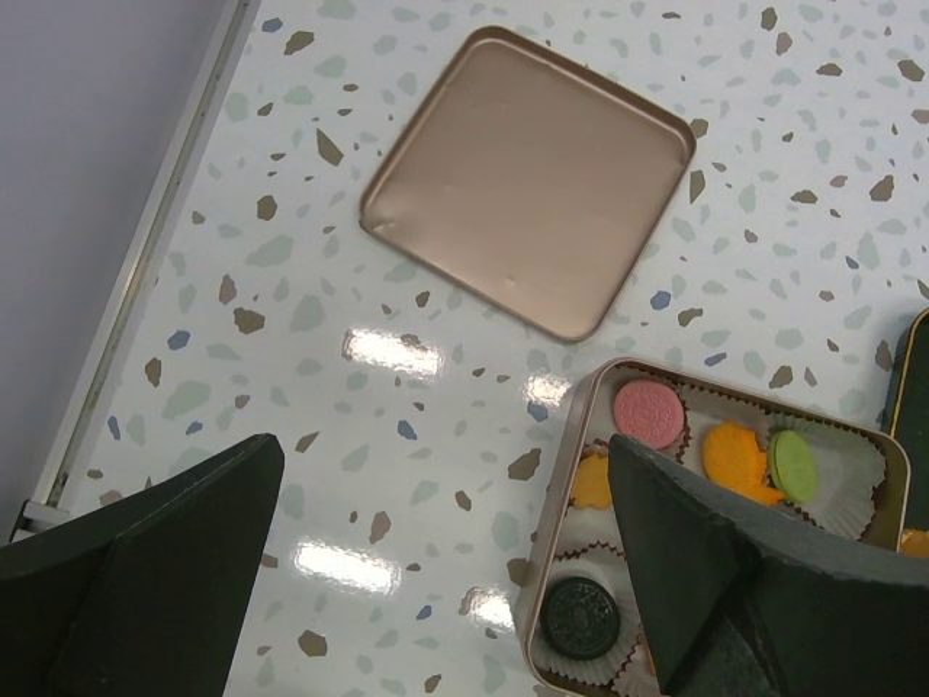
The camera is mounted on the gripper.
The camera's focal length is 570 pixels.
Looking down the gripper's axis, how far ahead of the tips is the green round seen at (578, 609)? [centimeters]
2.8 centimeters in the pointing direction.

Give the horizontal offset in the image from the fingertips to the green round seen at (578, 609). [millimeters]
It's 71 millimeters right.

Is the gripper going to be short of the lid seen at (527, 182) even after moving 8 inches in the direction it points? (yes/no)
yes

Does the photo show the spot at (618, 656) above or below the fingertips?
In the photo, the spot at (618, 656) is below the fingertips.

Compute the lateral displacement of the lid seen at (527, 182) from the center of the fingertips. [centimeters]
Estimate: 4.8 centimeters right.

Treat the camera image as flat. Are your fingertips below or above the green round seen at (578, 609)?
In the camera image, the fingertips are above the green round seen at (578, 609).

